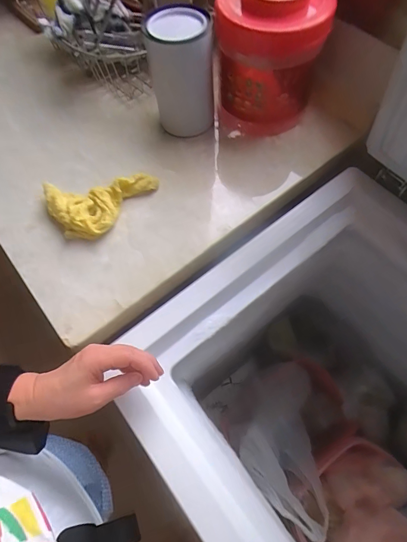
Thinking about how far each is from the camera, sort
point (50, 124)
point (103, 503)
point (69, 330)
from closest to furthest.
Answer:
point (69, 330)
point (103, 503)
point (50, 124)

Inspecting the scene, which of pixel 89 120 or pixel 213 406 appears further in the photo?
pixel 213 406

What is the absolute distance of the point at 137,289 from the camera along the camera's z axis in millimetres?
447

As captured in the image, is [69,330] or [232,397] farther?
[232,397]

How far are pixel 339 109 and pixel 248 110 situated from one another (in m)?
0.229

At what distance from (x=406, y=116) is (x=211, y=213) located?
279 millimetres

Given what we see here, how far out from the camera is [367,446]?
0.738 m

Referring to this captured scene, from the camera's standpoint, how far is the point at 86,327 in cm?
42.5

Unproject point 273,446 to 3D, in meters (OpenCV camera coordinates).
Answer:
(0.168, 0.419, 0.776)

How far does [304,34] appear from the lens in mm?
461

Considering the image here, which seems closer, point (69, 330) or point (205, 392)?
point (69, 330)

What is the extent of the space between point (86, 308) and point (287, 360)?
0.619 m

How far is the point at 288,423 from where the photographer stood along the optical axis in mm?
797

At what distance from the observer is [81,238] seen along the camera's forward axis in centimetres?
47.8

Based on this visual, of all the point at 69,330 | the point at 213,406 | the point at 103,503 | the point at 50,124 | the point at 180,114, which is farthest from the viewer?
the point at 213,406

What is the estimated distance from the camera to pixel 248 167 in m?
0.558

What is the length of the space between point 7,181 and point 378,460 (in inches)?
35.45

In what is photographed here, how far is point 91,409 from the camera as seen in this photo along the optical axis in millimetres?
325

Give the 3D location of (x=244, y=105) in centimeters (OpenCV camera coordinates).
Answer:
(6.5, -26.5, 52.6)

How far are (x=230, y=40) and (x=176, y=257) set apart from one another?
324 mm

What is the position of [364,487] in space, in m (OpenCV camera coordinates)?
(0.340, 0.459, 0.687)

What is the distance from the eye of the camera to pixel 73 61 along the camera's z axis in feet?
2.176

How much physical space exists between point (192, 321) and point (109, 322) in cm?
11.1
